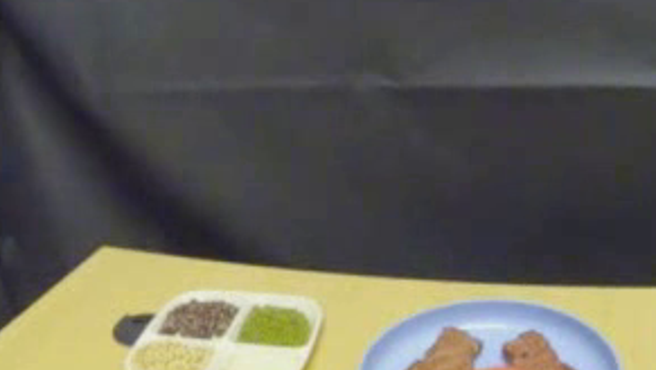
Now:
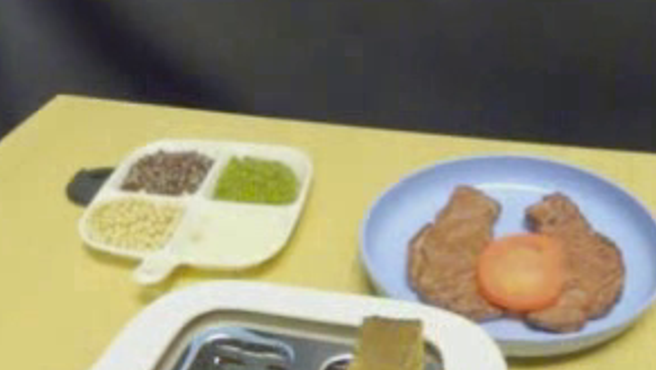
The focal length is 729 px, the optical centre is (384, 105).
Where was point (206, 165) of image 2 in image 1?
[232, 313]
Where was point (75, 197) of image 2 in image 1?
[121, 338]
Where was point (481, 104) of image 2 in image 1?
[477, 247]
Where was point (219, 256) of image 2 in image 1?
out of view
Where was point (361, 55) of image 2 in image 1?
[368, 207]
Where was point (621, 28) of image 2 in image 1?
[597, 173]
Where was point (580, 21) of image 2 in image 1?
[560, 169]
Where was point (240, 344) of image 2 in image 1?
out of view
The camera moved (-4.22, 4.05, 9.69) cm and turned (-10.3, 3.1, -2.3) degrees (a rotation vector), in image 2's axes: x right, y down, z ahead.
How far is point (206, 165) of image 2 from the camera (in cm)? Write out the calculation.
In image 1: (232, 313)
Lens distortion: too large to triangulate
Depth by eye: about 56.9 cm
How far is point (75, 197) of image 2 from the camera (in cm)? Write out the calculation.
In image 1: (121, 338)
Lens distortion: too large to triangulate
Depth by eye: about 53.2 cm
